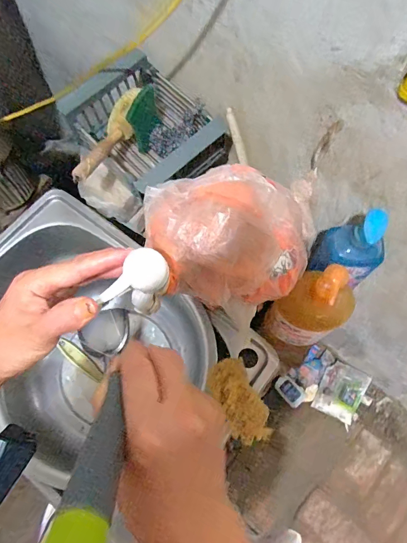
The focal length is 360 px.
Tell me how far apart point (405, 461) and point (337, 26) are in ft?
3.988

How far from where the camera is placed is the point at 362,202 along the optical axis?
2.019ft

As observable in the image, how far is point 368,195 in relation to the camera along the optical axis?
23.39 inches

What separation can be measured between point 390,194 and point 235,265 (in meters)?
0.389

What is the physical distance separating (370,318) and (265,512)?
673mm

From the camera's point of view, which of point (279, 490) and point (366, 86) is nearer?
point (366, 86)

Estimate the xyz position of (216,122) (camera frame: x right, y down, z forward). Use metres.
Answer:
(0.023, -0.258, 0.626)

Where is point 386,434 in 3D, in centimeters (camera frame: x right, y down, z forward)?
(58.4, 51.9, 115.4)

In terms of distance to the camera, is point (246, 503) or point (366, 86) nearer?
point (366, 86)

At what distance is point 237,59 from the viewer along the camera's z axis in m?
0.567

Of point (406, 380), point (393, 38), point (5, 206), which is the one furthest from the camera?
point (406, 380)

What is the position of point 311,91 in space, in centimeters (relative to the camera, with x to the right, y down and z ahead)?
(15.7, -26.1, 52.3)

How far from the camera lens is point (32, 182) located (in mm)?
845

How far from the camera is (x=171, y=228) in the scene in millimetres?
288

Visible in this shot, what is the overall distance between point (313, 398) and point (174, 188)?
1069 millimetres

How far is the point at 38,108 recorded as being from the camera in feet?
2.558

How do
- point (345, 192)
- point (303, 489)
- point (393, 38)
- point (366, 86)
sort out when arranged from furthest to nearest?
point (303, 489), point (345, 192), point (366, 86), point (393, 38)

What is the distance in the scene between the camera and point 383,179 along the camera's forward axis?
547 millimetres

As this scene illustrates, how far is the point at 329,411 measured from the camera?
1164 mm

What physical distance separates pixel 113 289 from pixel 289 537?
62.3cm

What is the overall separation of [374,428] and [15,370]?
120.9 cm

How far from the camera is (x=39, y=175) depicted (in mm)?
851

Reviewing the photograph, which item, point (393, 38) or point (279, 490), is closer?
point (393, 38)
